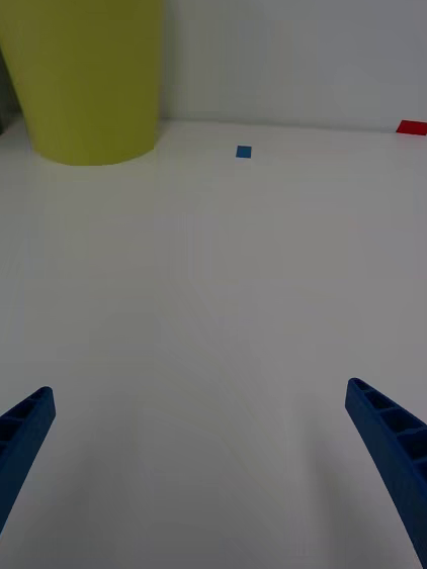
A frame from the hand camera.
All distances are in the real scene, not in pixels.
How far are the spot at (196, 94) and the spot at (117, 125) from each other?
179 mm

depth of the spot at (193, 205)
401 mm

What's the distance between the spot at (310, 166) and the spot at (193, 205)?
176 mm

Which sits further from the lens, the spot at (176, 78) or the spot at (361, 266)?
The spot at (176, 78)

